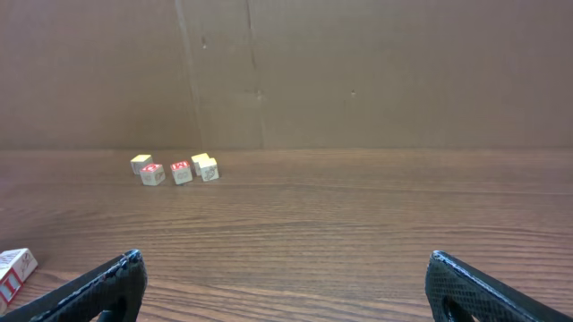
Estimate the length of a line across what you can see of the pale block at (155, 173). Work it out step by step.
Physical size ≈ 4.0 cm
Edges: (142, 178), (164, 171)
Size in pixels = √((164 − 142)² + (178 − 171)²) = 23 px
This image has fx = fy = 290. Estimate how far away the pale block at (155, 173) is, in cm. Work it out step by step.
Depth = focal length × physical size ÷ size in pixels = 290 × 4.0 ÷ 23 = 50.4 cm
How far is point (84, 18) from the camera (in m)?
0.603
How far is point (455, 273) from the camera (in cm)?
7.9
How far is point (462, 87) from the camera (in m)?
0.528
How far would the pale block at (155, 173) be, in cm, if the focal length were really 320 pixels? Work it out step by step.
Depth = focal length × physical size ÷ size in pixels = 320 × 4.0 ÷ 23 = 55.7 cm
